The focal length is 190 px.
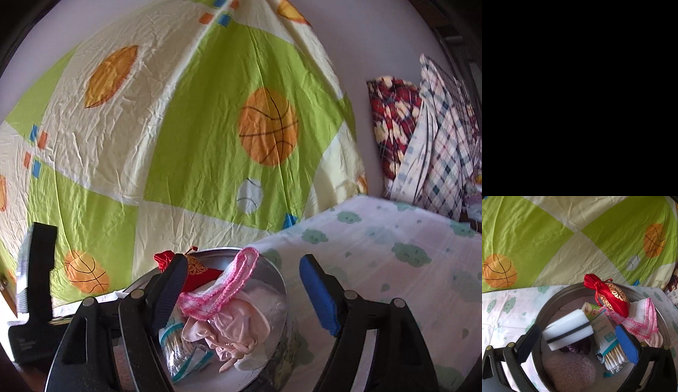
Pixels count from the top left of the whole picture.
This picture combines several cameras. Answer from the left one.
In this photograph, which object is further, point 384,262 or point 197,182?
point 197,182

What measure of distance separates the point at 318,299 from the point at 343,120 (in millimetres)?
398

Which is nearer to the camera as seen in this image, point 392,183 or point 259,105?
point 259,105

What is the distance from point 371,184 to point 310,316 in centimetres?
44.3

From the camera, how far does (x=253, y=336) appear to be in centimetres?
13.1

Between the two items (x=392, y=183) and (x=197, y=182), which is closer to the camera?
(x=197, y=182)

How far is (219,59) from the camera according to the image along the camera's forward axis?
29.2 centimetres

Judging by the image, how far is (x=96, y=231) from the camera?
12.05 inches

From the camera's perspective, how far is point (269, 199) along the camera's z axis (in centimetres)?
39.2

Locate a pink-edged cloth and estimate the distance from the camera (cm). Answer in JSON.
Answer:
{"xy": [217, 289], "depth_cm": 18.2}

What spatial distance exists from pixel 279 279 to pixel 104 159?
36.9 centimetres

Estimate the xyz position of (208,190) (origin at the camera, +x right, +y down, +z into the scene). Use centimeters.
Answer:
(-7.0, -3.5, 36.9)

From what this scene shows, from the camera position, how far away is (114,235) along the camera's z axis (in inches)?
12.83

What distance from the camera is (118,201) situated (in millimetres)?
310

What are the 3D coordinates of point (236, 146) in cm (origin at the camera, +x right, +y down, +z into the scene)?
(-1.3, -12.1, 35.4)

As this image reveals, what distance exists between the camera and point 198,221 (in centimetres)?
38.1

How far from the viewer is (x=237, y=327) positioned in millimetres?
143

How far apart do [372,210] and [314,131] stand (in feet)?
0.698
